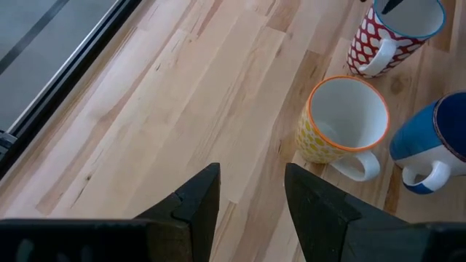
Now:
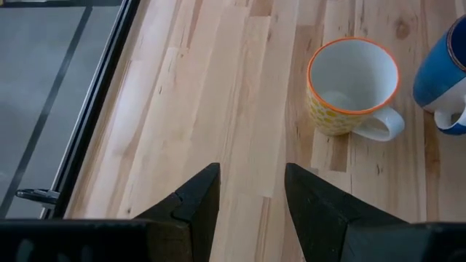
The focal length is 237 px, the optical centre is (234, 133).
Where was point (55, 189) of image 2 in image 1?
[13, 133]
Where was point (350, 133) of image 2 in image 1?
[326, 164]
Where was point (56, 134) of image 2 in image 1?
[24, 75]
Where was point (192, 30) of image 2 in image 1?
[208, 19]
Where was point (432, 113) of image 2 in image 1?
[401, 168]
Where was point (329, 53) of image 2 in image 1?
[333, 86]
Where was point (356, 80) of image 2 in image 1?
[347, 118]
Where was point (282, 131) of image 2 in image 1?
[265, 143]
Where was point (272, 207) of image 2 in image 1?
[235, 213]
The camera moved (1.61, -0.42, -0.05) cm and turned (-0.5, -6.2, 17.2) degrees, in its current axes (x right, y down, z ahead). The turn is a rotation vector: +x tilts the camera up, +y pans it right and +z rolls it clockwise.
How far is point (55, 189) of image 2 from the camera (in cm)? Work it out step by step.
Match in image 1: (13, 133)
Lens distortion: small
With the camera's turn undone = (13, 133) rotated by (0.5, 6.2, -17.2) degrees = (65, 187)
Disparity in x = 65 - 55 = 10 px
Pixels from centre = 65 - 234 = -169 px
Depth = (focal length * move right - pixels from centre * move ahead) / disparity = (237 * 1.61 - (-169) * (-0.05)) / 10 = (381.57 - 8.45) / 10 = 373.12 / 10 = 37.3 cm
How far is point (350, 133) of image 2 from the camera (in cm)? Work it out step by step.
Match in image 1: (326, 164)
Lens distortion: small
With the camera's turn undone = (326, 164) rotated by (0.5, 6.2, -17.2) degrees = (362, 129)
Disparity in x = 362 - 350 = 12 px
Pixels from centre = 362 - 234 = 128 px
Depth = (focal length * move right - pixels from centre * move ahead) / disparity = (237 * 1.61 - 128 * (-0.05)) / 12 = (381.57 - (-6.4)) / 12 = 387.97 / 12 = 32.3 cm
